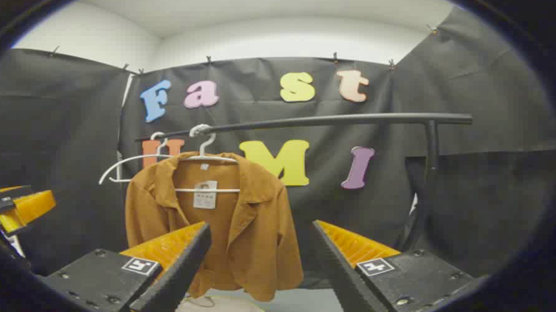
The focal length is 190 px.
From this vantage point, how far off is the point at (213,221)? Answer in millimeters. About 437mm.
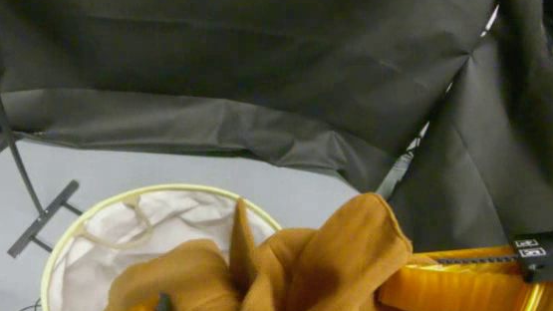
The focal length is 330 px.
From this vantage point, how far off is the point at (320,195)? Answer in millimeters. About 1088mm.
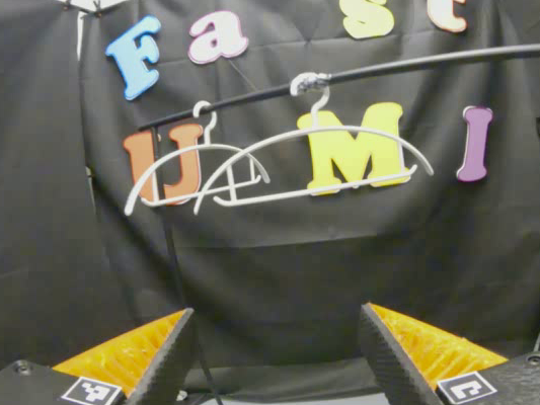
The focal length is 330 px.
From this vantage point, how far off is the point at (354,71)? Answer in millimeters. About 385mm.
